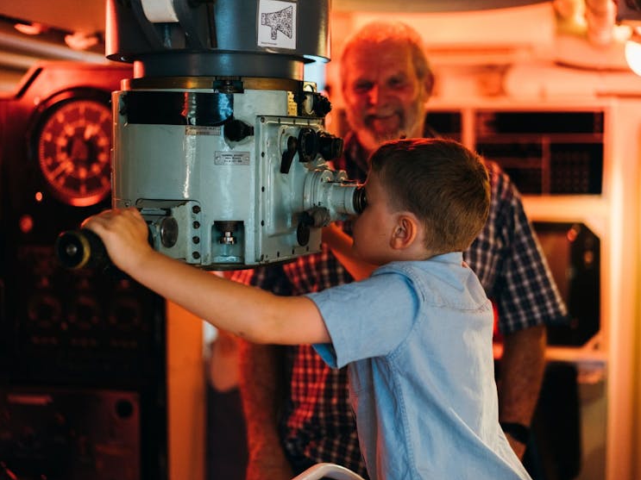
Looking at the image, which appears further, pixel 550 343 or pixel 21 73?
pixel 550 343

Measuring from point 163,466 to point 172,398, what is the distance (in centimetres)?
29

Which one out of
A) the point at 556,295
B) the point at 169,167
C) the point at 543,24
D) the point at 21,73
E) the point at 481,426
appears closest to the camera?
the point at 169,167

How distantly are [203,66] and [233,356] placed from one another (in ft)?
8.12

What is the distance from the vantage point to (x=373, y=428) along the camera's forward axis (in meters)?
1.54

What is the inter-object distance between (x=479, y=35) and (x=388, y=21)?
1.23 meters

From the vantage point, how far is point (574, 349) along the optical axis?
3561 mm

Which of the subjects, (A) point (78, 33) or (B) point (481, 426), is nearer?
(B) point (481, 426)

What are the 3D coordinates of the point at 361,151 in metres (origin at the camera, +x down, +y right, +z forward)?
(-0.23, 0.11, 2.38)

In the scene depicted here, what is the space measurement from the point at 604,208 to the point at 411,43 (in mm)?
1399

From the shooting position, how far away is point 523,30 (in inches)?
141

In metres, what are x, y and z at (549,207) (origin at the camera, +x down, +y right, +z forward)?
(-0.13, 0.89, 3.56)

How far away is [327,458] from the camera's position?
2197 millimetres

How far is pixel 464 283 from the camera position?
1.52m

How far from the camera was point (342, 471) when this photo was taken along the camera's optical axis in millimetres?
1643

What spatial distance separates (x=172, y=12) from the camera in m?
1.20

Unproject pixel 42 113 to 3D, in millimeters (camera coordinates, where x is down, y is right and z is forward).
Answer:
(-370, -811, 2670)

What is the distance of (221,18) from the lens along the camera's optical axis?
4.13 feet

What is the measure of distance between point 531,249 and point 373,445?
3.46 feet

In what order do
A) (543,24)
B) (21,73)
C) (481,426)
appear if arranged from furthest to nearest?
(543,24)
(21,73)
(481,426)

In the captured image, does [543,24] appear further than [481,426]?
Yes

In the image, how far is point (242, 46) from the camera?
1272 mm

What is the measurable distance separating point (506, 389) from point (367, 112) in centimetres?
84
